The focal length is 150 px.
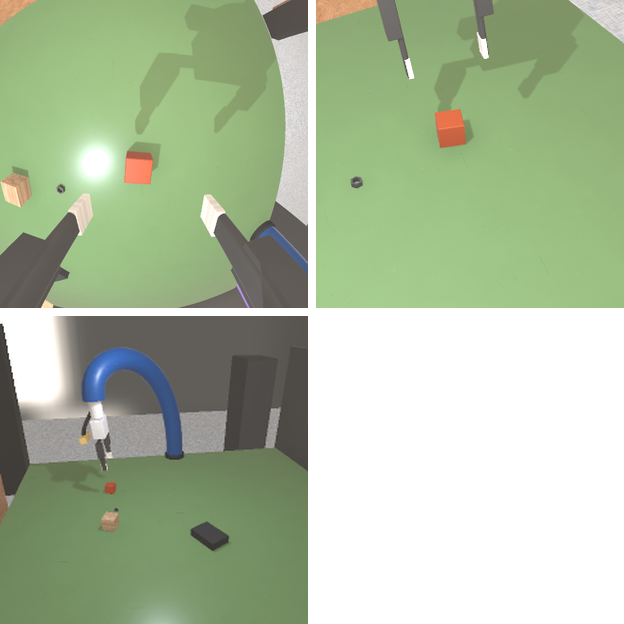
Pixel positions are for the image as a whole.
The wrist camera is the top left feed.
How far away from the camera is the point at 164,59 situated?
175mm

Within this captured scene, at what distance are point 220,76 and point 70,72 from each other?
0.22 meters

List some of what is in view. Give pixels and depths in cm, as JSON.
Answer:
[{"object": "cube", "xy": [138, 167], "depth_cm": 17.9}, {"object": "nut", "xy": [59, 190], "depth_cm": 20.5}]

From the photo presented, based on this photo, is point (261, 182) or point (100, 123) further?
point (261, 182)

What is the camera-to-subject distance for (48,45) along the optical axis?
0.463 feet

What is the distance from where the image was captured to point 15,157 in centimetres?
18.0

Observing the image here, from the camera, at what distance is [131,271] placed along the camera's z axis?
291 mm

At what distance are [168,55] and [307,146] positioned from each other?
274.6 centimetres

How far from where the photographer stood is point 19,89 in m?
0.15

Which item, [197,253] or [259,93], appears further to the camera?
[197,253]

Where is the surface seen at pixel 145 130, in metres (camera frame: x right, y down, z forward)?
(-0.012, -0.033, 0.200)

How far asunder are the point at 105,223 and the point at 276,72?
0.45 metres

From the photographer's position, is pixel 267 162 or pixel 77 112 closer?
pixel 77 112

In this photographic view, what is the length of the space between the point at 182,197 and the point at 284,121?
0.904 feet

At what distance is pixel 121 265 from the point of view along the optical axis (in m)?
0.28

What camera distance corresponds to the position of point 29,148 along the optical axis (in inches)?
7.16

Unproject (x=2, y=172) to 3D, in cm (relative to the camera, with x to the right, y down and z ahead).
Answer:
(-30.1, 3.7, 18.2)

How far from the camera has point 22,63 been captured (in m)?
0.14
